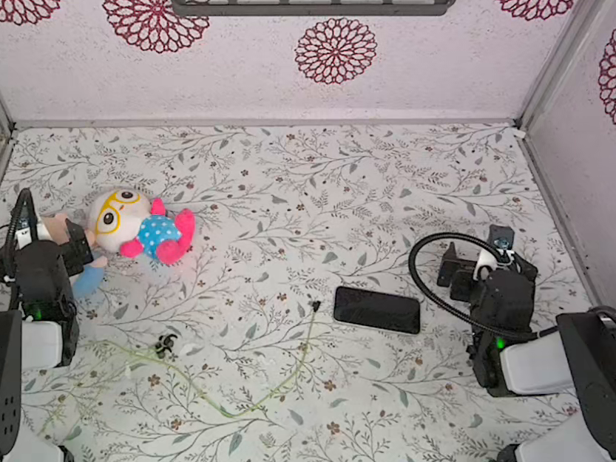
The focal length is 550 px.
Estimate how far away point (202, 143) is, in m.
1.204
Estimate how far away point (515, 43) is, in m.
1.125
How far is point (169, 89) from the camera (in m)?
1.207
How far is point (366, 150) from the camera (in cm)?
119.7
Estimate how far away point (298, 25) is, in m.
1.103
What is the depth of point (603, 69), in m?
1.033
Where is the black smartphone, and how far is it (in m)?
(347, 301), 0.966 m
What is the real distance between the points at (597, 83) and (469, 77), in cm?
23.9
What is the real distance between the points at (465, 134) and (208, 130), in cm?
57.4
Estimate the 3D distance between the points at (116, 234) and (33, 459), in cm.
43.8
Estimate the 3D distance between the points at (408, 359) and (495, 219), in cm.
35.8
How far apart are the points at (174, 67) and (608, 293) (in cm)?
95.0
